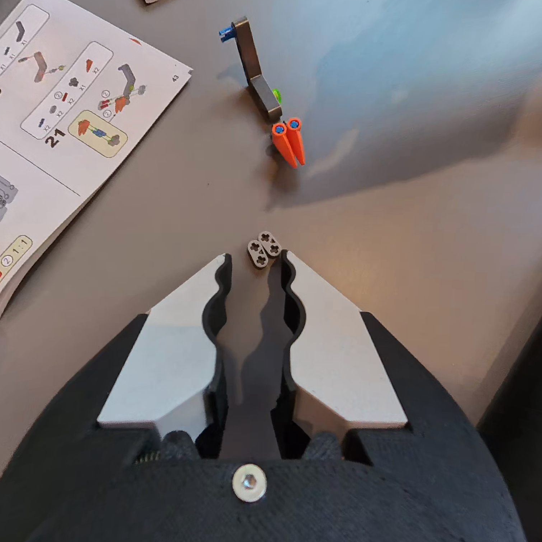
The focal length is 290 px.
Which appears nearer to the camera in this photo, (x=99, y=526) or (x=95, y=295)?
(x=99, y=526)

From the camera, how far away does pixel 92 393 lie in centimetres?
6.7

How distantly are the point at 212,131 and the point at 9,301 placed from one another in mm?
148

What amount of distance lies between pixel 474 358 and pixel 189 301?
14.1 centimetres

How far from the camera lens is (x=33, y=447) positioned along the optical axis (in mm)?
56

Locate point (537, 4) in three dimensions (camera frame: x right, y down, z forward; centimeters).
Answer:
(15.9, -16.0, 18.7)

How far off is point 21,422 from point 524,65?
339 millimetres

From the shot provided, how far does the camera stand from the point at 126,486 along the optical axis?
0.047 meters

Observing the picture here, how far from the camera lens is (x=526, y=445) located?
0.123 meters

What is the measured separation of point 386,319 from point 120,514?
0.446 feet

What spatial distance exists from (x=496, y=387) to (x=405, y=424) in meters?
0.116

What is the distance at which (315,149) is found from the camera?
6.66 inches

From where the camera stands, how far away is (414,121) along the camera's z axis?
0.566ft

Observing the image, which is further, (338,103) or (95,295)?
(338,103)

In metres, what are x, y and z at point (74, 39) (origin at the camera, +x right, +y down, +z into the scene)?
(-0.124, -0.146, 0.182)

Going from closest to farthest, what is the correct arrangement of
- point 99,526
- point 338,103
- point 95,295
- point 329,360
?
1. point 99,526
2. point 329,360
3. point 95,295
4. point 338,103

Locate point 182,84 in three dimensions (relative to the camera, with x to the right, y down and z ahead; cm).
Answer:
(-5.3, -11.1, 17.5)

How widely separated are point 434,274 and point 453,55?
134 mm

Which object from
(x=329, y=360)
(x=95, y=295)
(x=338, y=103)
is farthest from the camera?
(x=338, y=103)

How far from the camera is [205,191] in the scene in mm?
164

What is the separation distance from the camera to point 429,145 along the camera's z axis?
0.169m

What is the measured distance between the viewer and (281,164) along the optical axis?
16.7cm
